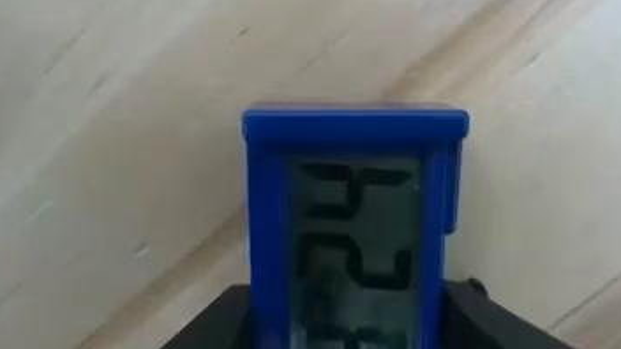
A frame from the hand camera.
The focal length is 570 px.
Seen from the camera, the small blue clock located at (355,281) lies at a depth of 9.4 cm.
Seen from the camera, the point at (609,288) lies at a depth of 10.5 cm.
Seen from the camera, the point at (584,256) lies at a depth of 10.3 cm.
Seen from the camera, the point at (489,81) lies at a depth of 9.8 cm.
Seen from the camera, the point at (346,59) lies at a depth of 9.7 cm.
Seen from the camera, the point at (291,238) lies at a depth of 9.2 cm.
